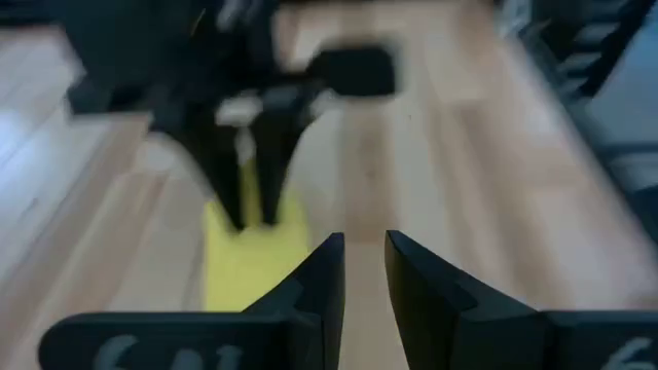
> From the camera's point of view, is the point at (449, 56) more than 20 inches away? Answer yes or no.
No.
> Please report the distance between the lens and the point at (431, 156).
10.7 inches.
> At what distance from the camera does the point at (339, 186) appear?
10.2 inches.
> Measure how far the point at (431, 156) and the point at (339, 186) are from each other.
3.2 inches.
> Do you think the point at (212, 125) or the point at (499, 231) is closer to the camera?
The point at (212, 125).
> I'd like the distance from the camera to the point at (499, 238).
8.6 inches.
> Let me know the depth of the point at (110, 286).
8.5 inches.
